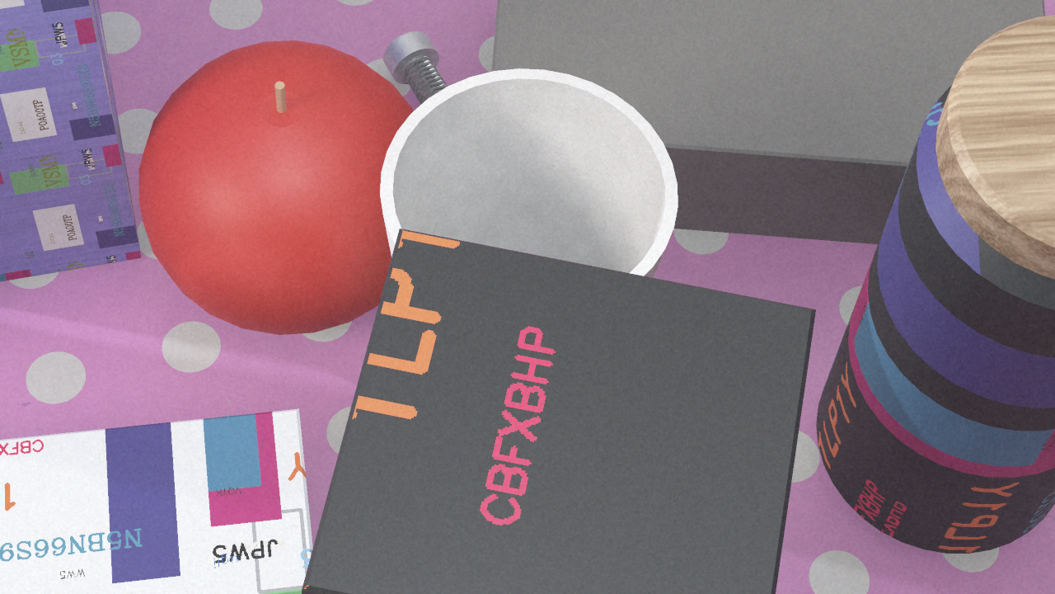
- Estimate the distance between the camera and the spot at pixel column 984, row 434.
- Looks like 0.492 metres.
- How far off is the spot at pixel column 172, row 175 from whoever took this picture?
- 0.532 metres or so.
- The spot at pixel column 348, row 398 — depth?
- It's about 0.572 metres away.
